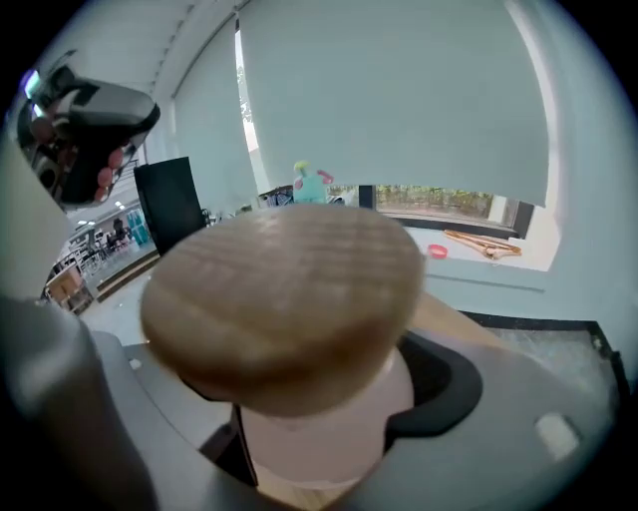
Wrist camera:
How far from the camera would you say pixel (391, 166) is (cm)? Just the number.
61.0
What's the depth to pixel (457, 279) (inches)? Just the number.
19.6
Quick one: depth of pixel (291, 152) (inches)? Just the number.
32.5
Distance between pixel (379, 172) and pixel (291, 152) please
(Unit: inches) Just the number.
21.5
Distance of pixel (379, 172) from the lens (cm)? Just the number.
65.3
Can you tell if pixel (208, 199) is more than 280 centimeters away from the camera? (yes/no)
no
